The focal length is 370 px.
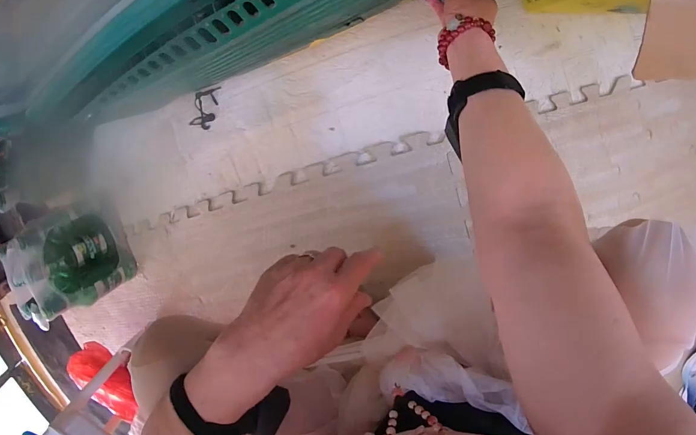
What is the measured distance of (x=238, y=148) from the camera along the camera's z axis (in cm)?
58.6

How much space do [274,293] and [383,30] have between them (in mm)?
406

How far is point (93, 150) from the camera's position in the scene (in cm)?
62.9

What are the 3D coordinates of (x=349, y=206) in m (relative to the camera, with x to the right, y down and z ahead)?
(0.003, -0.017, 0.579)

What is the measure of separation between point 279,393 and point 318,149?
368mm

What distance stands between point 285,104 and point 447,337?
404 millimetres

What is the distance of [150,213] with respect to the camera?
0.661 m

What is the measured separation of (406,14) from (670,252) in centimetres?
46.1

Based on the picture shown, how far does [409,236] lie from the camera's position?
57.5cm

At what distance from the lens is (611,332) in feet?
0.521

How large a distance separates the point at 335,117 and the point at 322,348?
367mm

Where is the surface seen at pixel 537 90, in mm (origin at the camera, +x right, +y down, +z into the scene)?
(275, -182, 466)

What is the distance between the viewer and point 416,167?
1.780ft

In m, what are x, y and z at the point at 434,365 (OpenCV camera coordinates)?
(0.072, 0.132, 0.303)

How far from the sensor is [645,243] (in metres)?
0.185

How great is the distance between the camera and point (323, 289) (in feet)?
0.899

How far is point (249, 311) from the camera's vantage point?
0.875 feet

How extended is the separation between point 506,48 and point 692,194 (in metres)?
0.445
